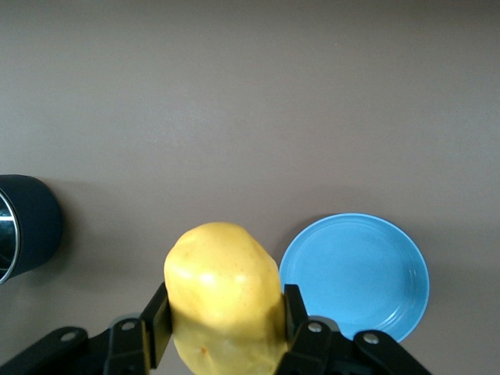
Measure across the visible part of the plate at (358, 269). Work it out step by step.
Real size ≈ 19.3 cm
Edges: (295, 237), (423, 312)
Size in the image = √((423 − 295)² + (312 − 237)²) = 148 px
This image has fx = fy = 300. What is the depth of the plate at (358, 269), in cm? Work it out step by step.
Depth = focal length × real size ÷ size in the image = 300 × 19.3 ÷ 148 = 39.1 cm
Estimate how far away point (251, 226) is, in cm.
44.5
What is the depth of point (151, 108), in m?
0.452
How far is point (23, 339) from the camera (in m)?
0.515
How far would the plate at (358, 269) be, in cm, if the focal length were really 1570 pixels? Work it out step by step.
Depth = focal length × real size ÷ size in the image = 1570 × 19.3 ÷ 148 = 204.7 cm
